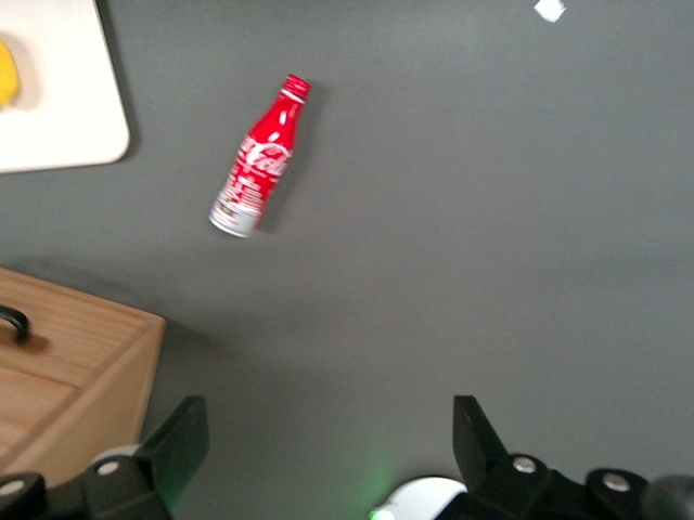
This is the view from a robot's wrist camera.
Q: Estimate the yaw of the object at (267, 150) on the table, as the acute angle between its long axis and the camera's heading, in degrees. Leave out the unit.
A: 31
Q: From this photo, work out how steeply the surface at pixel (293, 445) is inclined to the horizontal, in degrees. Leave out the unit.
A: 0
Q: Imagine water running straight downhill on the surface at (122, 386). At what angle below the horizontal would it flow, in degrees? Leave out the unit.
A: 89
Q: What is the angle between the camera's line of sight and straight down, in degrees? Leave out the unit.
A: 18
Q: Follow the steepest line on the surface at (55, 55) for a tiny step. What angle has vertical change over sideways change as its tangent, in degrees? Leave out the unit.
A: 2
